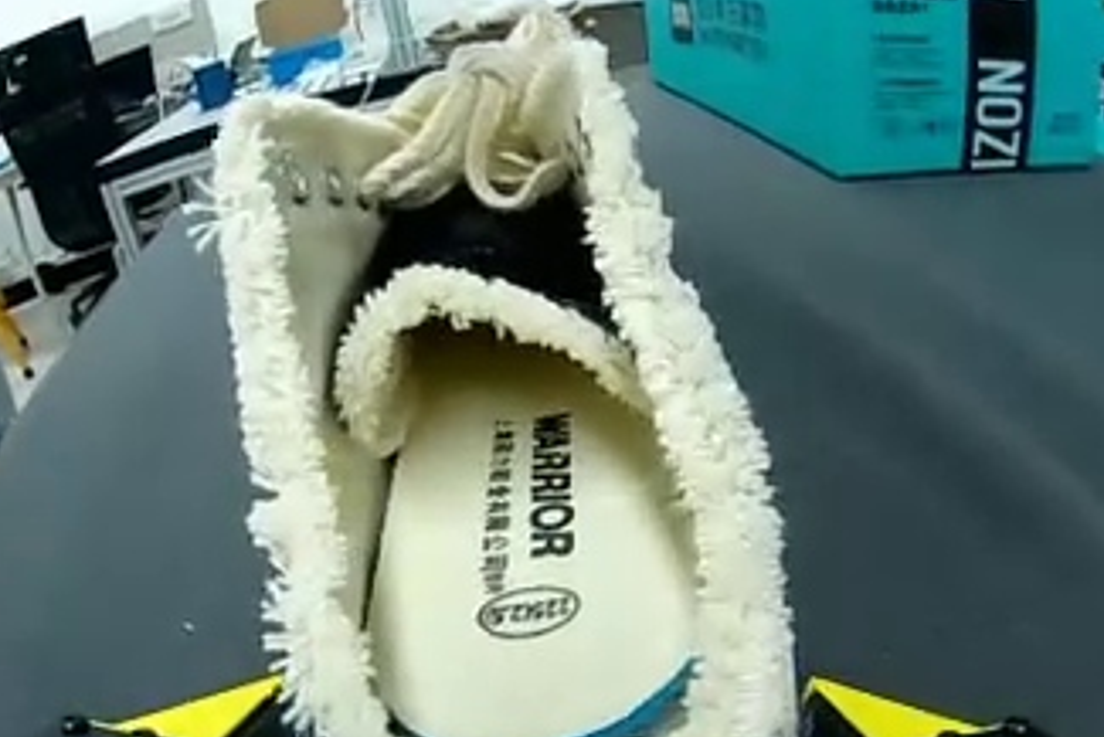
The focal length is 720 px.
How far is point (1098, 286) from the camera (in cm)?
23.3
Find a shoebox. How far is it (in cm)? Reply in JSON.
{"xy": [871, 45], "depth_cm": 30.7}
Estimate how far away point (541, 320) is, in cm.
12.0
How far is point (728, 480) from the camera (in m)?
0.079
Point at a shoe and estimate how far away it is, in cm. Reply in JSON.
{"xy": [514, 521], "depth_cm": 11.7}
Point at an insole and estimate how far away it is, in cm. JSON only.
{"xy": [531, 602], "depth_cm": 10.2}
